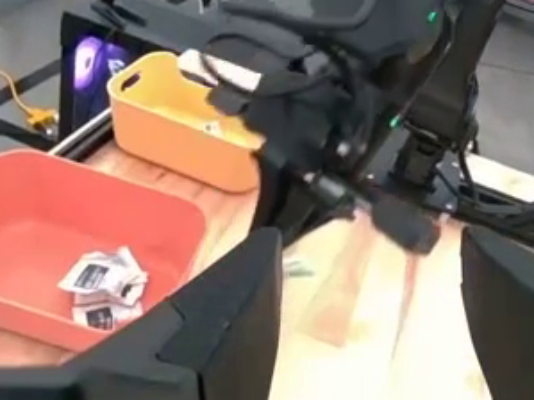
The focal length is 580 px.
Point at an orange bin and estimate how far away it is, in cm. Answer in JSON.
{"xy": [38, 211], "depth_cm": 54.3}
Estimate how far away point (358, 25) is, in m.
0.30
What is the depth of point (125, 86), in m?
0.69
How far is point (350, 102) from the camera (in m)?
0.33
